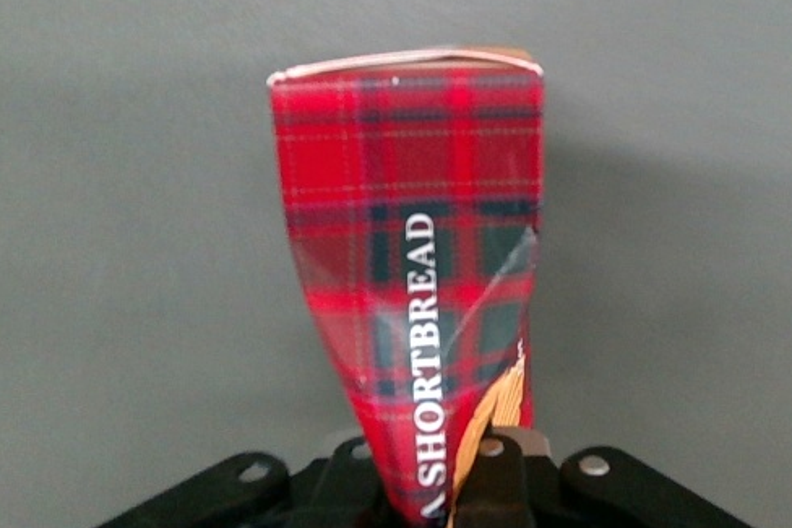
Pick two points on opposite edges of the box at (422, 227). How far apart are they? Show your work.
Real span ~ 6.9 cm
Opposite edges: (402, 53), (455, 496)
Span in pixels = sqrt((455 - 402)**2 + (496 - 53)**2) = 446 px
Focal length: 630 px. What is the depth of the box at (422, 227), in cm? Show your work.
Depth = focal length * real span / span in pixels = 630 * 6.9 / 446 = 9.7 cm
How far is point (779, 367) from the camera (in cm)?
27.2
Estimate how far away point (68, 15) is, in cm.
21.7
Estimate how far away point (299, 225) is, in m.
0.091
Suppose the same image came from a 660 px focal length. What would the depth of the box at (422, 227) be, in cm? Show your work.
Depth = focal length * real span / span in pixels = 660 * 6.9 / 446 = 10.2 cm
